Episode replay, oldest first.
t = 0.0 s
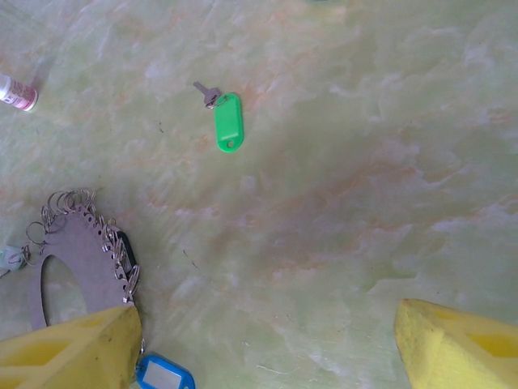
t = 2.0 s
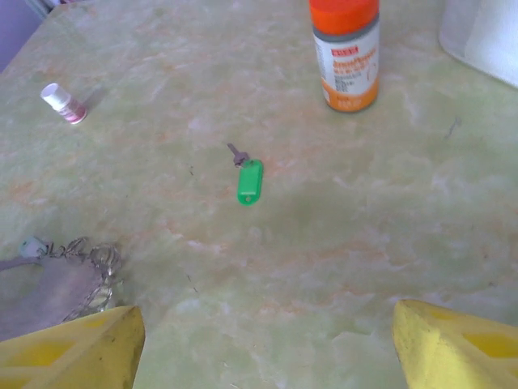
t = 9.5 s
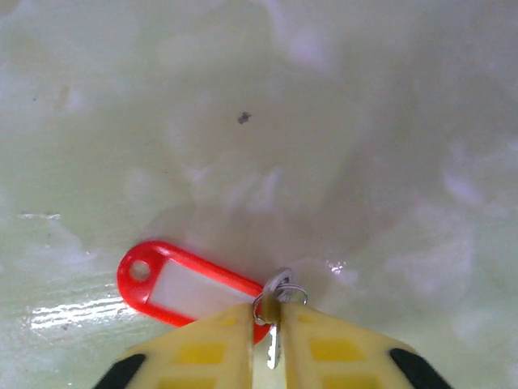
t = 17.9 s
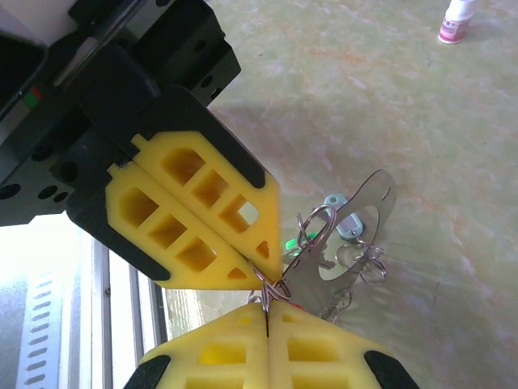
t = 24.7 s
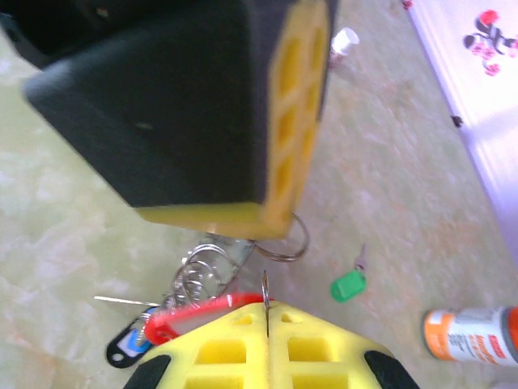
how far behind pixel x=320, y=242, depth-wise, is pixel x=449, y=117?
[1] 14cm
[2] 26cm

[2] 26cm

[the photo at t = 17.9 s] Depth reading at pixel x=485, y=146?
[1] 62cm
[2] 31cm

[2] 31cm

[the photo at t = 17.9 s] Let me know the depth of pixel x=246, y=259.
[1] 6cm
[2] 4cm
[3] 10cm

[3] 10cm

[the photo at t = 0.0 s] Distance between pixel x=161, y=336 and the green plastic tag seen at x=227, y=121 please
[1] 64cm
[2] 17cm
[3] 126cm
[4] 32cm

[2] 17cm

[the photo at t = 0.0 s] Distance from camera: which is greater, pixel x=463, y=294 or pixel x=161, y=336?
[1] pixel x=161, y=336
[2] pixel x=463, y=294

[1] pixel x=161, y=336

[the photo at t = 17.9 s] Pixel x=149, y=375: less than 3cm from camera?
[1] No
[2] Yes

[1] No

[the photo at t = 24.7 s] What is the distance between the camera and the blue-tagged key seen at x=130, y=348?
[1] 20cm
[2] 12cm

[1] 20cm

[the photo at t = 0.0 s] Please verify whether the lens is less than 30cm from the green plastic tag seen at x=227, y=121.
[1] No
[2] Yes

[2] Yes

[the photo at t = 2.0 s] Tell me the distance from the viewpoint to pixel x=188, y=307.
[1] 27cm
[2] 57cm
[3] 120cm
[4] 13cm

[1] 27cm

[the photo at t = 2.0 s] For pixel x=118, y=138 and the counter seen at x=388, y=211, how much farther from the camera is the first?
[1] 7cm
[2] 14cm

[2] 14cm

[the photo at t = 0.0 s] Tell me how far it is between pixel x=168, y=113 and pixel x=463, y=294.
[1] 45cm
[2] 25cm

[2] 25cm

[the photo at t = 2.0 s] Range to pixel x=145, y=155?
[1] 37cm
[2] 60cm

[1] 37cm

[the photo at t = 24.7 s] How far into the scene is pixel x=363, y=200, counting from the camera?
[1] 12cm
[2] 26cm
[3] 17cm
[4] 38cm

[4] 38cm

